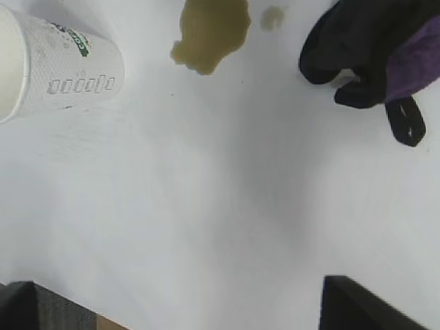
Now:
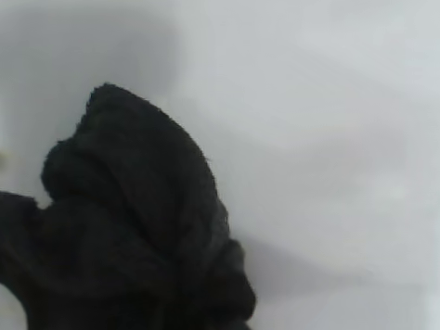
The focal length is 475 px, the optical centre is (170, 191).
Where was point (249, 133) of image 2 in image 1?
out of view
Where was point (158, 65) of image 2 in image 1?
out of view
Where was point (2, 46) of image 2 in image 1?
out of view
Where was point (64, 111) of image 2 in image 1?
out of view
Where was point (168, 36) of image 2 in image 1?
out of view
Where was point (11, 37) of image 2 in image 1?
out of view
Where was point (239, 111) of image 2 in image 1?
out of view
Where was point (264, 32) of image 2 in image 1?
out of view
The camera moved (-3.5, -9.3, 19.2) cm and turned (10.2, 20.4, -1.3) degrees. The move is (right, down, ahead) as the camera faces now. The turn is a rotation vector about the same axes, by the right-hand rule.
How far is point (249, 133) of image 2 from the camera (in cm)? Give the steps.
Match in image 1: out of view, so can't triangulate
Estimated depth: about 16.1 cm
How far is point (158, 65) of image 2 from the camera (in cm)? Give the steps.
Match in image 1: out of view, so can't triangulate
Estimated depth: about 16.8 cm
